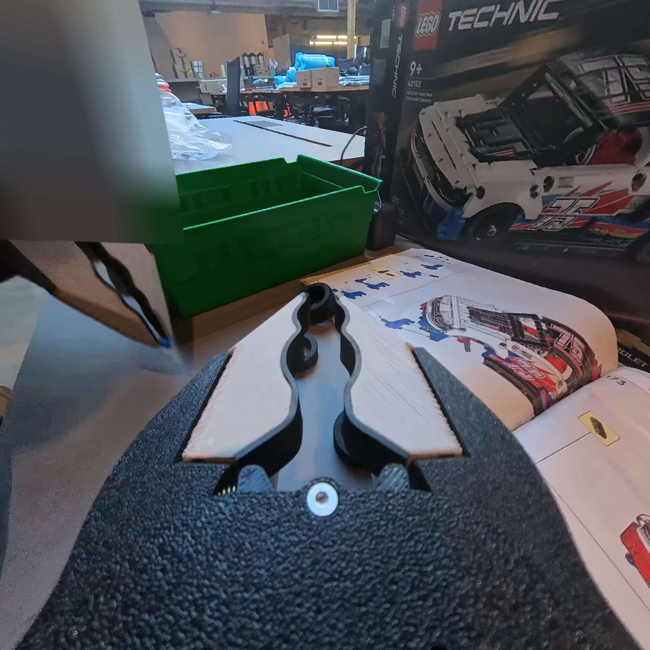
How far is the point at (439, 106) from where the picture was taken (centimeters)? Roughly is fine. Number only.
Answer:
33
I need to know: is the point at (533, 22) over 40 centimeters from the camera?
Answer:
nope
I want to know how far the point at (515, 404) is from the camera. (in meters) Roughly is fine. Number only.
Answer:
0.19
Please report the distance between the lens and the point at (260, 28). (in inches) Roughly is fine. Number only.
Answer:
194
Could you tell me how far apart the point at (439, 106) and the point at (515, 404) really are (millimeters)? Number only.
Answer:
344
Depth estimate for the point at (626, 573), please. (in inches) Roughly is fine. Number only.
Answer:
5
